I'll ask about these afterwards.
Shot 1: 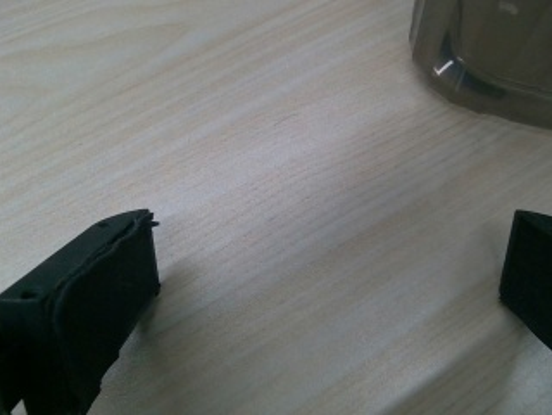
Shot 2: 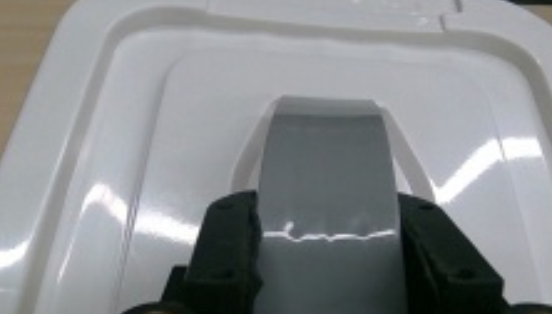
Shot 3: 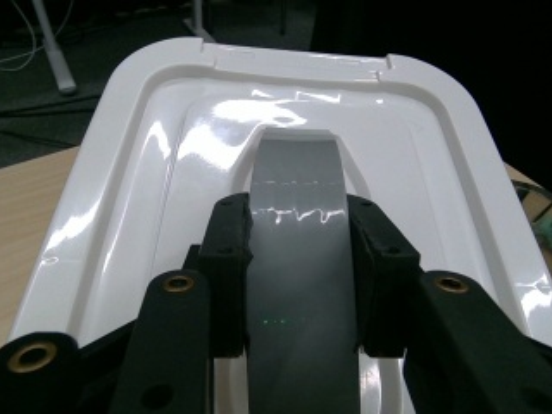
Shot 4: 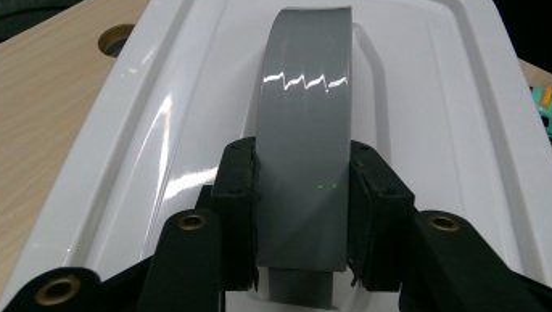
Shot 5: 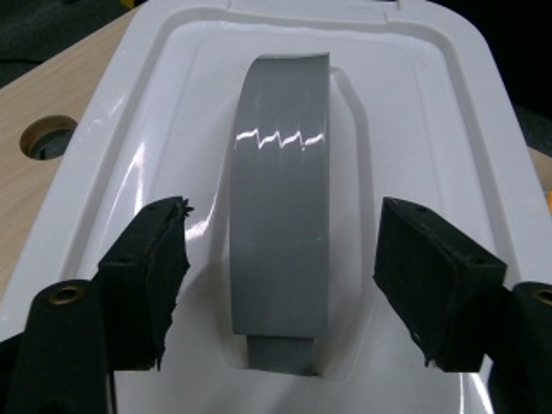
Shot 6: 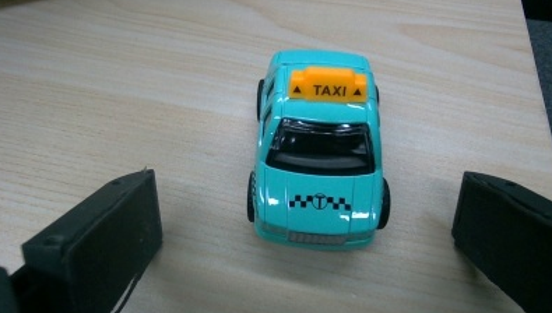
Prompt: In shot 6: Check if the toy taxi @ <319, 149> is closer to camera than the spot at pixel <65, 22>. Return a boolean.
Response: true

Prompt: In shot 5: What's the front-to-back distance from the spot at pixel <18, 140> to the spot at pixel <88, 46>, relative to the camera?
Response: ~2.5 inches

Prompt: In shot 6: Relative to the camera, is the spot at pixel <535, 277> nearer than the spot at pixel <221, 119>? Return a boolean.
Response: true

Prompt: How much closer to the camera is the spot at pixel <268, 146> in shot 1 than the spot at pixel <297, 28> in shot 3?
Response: 81.0 inches

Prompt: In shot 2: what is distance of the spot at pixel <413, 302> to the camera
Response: ~3.4 inches

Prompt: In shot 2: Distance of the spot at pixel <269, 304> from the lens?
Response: ~3.5 inches

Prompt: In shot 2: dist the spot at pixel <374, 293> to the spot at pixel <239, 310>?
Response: ~1.0 inches

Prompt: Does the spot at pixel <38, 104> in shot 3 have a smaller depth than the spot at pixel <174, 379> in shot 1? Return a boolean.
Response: false

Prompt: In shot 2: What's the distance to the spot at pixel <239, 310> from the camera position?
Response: ~3.0 inches

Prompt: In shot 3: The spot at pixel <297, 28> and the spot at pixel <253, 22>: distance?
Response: ~10.3 inches

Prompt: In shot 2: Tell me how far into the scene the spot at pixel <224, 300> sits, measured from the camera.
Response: ~2.9 inches

